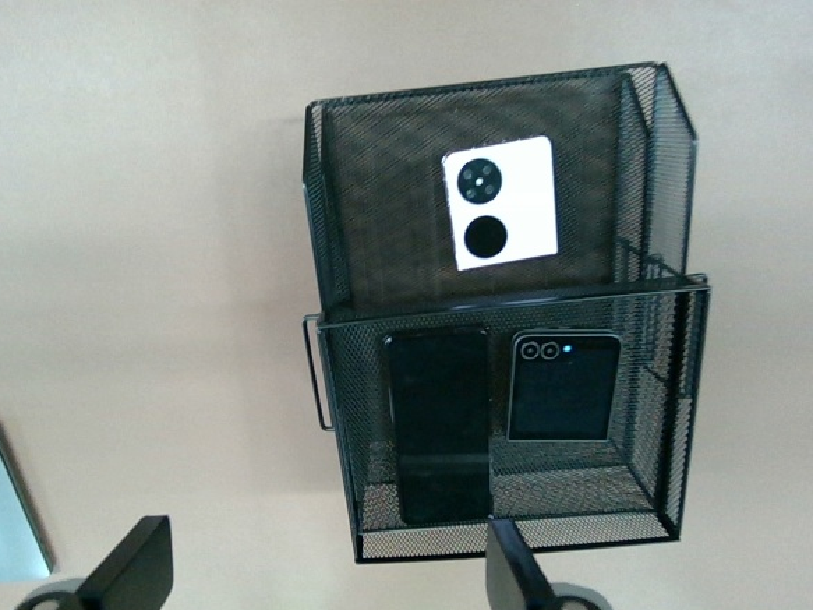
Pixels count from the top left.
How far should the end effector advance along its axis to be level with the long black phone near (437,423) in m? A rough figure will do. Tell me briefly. Around 0.23 m forward.
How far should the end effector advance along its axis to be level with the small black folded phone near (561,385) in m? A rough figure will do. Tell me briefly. Around 0.21 m forward.
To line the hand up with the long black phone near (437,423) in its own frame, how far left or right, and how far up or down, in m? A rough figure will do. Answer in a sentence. Shift 0.06 m right and 0.03 m down.
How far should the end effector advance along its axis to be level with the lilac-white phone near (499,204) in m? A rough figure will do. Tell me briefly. Around 0.23 m forward.
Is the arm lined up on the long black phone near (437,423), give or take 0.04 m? No.
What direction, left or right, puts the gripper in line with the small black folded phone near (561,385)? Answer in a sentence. Pretty sure it's right.
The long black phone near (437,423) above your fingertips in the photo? Yes.
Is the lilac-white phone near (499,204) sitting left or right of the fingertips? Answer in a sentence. Pretty sure it's right.
